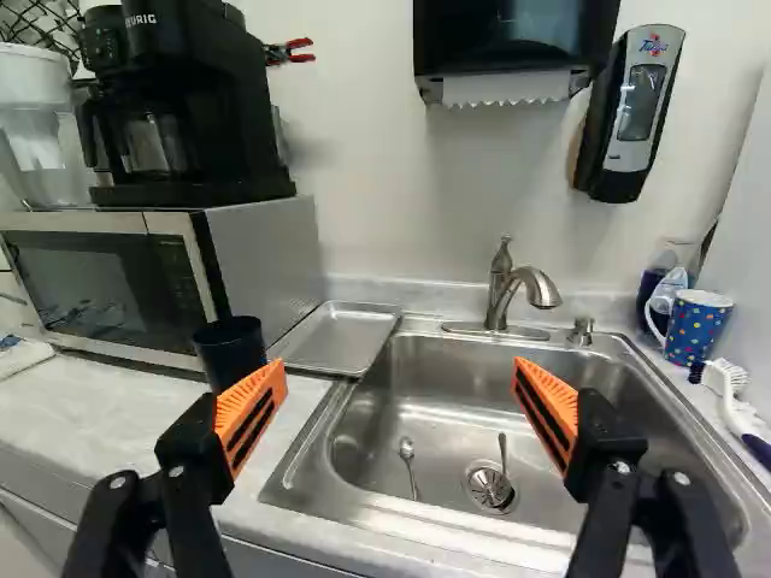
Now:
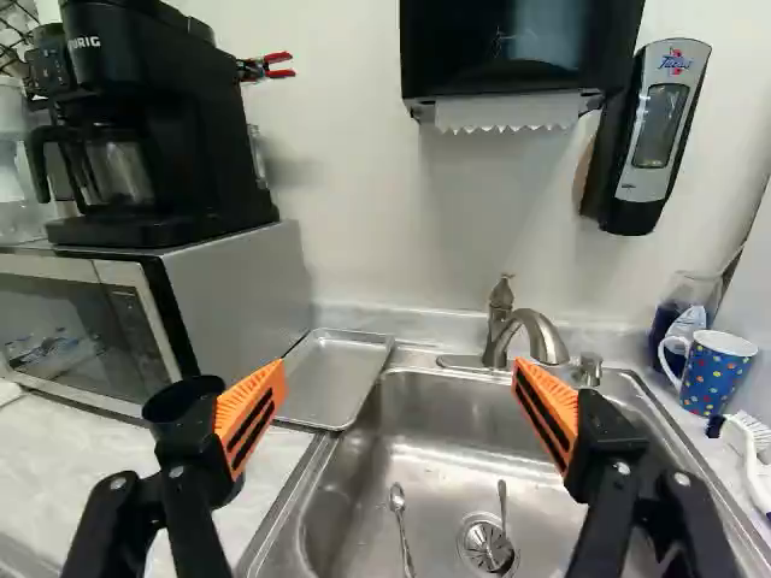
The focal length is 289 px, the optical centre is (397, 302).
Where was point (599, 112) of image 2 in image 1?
[588, 92]
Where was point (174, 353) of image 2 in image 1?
[212, 298]
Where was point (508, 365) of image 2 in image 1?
[508, 329]
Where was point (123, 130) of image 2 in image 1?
[164, 103]
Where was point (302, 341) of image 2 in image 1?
[315, 311]
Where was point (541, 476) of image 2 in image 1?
hidden
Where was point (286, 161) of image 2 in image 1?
[303, 142]
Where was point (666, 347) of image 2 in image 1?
[652, 307]
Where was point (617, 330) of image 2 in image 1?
[608, 297]
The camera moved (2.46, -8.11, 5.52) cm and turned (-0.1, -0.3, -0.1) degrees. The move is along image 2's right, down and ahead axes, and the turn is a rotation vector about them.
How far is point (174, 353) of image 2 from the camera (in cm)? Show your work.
Match in image 1: (212, 298)
Lens distortion: small
With the camera's turn undone = (212, 298) rotated by (0.1, 0.3, 0.1) degrees = (214, 297)
Shift in y = 297 − 353 = -56 px
Pixels from centre = 297 − 302 = -5 px
Depth = (focal length × move down − pixels from centre × move ahead) ÷ shift = (289 × (-8.11) − (-5) × 5.52) ÷ (-56) = (-2343.79 − (-27.6)) ÷ (-56) = -2316.19 ÷ (-56) = 41.4 cm
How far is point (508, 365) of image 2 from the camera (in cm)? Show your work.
Match in image 1: (508, 329)
Lens distortion: small
With the camera's turn undone = (508, 329) rotated by (0.1, 0.3, 0.1) degrees = (510, 329)
Shift in y = 329 − 365 = -36 px
Pixels from centre = 329 − 302 = 27 px
Depth = (focal length × move down − pixels from centre × move ahead) ÷ shift = (289 × (-8.11) − 27 × 5.52) ÷ (-36) = (-2343.79 − 149.04) ÷ (-36) = -2492.83 ÷ (-36) = 69.2 cm
